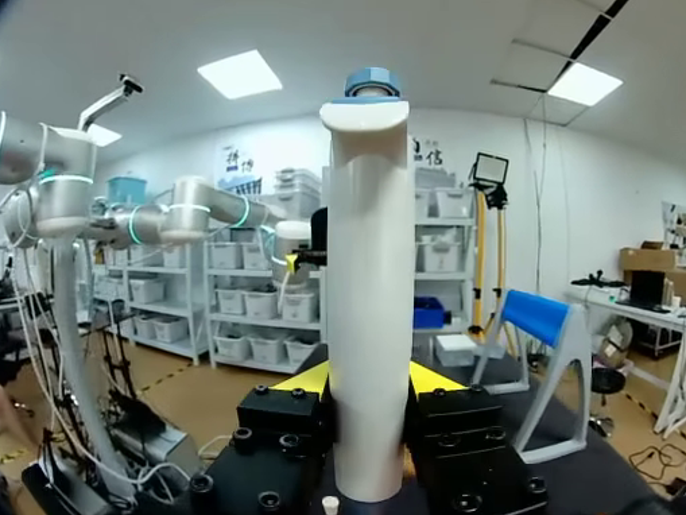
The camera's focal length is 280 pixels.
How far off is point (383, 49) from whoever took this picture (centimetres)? Somewhere near 171.7 cm.
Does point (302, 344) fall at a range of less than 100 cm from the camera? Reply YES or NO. NO
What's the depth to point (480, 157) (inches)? Its depth is about 68.2 in.
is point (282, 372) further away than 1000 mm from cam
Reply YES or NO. YES
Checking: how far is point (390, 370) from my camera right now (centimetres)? Roughly 7.2 cm.
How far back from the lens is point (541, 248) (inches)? I'd estimate 93.5 in.
